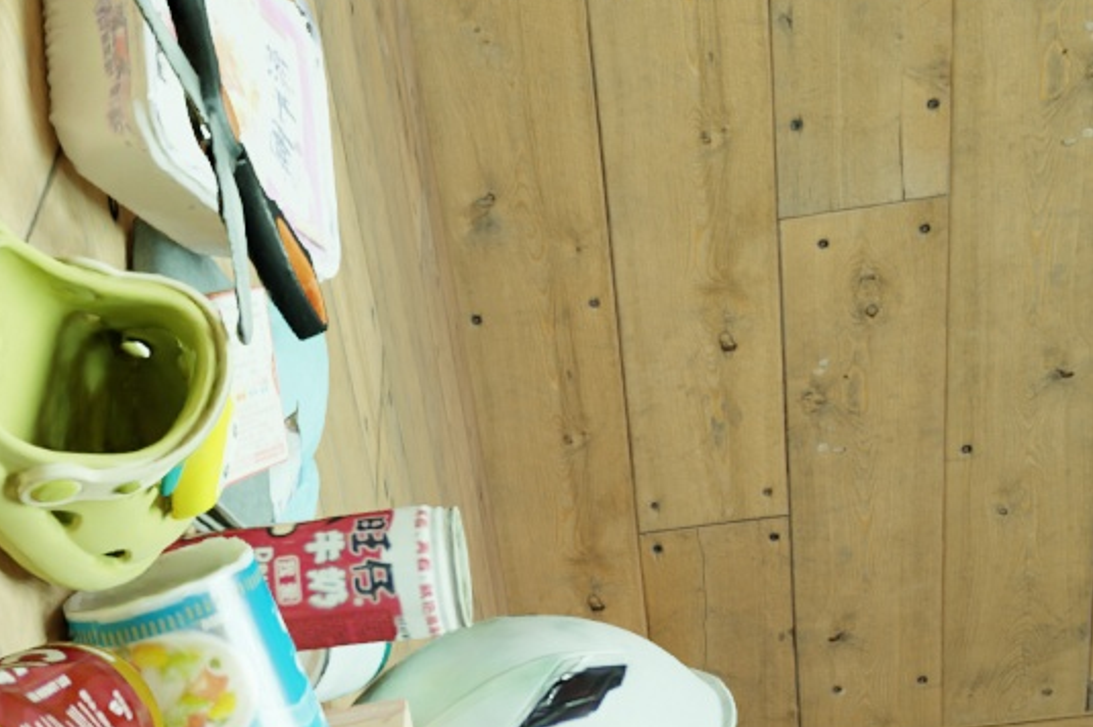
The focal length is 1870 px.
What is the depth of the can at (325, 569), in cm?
76.0
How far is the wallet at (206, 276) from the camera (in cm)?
83.7
